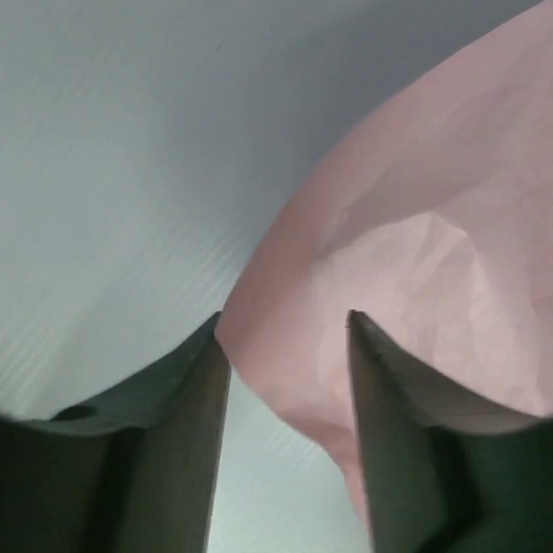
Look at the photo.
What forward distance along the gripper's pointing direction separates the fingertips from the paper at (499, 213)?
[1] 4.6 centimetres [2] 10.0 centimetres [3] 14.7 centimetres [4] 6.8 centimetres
4
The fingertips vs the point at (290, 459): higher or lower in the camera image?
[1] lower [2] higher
2
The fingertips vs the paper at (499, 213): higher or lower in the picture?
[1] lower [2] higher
1
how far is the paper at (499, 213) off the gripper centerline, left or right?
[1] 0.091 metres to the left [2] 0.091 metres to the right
2
